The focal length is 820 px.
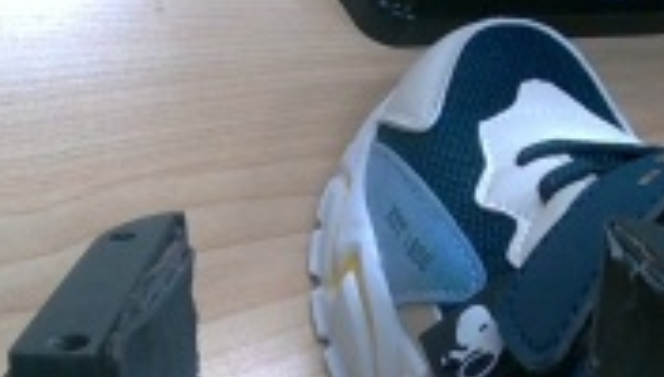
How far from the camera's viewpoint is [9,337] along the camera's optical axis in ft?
0.57

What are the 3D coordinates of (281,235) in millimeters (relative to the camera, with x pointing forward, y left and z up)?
(217, 13, -13)

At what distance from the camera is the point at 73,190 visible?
0.673 ft

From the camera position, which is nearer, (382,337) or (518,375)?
(518,375)

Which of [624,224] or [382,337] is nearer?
[624,224]

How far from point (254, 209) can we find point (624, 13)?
199mm

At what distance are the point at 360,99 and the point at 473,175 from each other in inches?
3.61

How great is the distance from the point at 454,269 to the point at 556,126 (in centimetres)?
5.5

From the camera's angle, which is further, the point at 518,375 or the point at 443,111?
the point at 443,111

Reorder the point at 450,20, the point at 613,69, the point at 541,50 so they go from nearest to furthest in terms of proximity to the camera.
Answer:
the point at 541,50 → the point at 450,20 → the point at 613,69

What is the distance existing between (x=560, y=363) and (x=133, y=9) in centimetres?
19.2

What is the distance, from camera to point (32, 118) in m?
0.22

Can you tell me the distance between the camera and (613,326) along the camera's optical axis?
98mm

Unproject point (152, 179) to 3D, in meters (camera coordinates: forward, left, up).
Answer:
(0.215, 0.046, 0.002)

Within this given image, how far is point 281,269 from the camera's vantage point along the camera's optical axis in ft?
0.69

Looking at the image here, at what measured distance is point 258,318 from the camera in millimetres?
196

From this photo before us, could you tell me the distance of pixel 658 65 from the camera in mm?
341

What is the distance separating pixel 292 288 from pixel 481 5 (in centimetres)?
14.8

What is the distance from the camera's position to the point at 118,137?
0.728 feet

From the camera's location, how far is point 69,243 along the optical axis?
7.63 inches

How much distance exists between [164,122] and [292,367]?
8.2cm

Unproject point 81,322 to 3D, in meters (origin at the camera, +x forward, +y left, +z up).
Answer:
(0.077, 0.024, -0.013)

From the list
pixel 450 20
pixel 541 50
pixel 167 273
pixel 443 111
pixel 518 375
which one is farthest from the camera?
pixel 450 20
